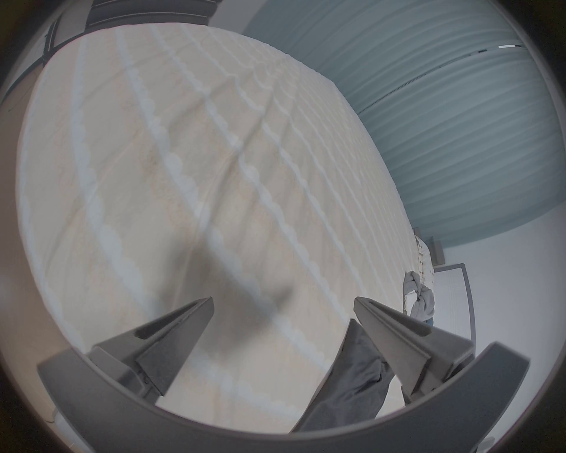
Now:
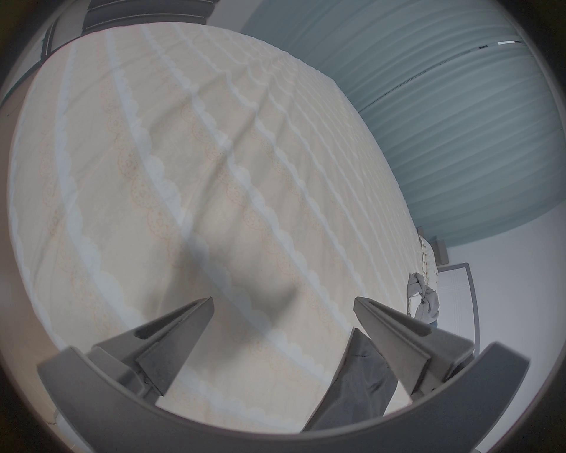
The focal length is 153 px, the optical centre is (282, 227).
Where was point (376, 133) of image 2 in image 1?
[374, 135]
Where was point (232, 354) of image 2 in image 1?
[242, 337]
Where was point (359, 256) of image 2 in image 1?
[357, 252]
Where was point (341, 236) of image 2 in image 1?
[340, 232]
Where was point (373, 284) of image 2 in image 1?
[369, 279]
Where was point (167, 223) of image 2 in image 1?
[186, 214]
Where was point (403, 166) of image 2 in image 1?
[401, 168]
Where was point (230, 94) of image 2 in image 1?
[239, 97]
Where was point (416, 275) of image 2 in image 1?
[411, 274]
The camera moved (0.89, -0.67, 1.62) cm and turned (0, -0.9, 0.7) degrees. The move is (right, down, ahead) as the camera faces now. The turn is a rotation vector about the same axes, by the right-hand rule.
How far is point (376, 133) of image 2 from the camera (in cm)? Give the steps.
Match in image 1: (374, 135)
Lens distortion: too large to triangulate
Depth by eye ≈ 106.6 cm
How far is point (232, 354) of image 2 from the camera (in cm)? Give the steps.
Match in image 1: (242, 337)
Lens distortion: too large to triangulate
Depth by eye ≈ 9.8 cm
